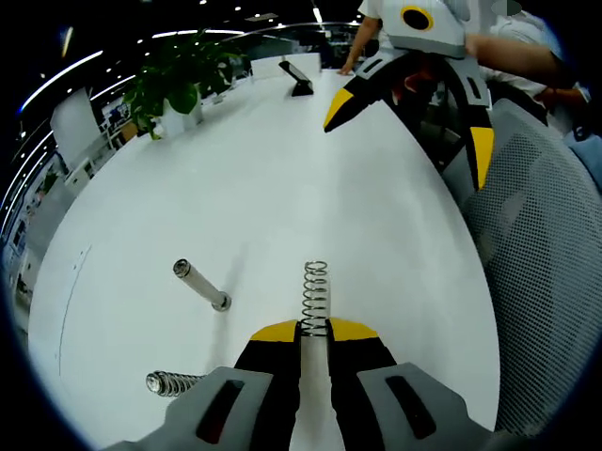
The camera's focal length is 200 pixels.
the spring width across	2 centimeters
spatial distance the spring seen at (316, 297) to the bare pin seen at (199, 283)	8 centimeters
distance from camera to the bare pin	11 centimeters
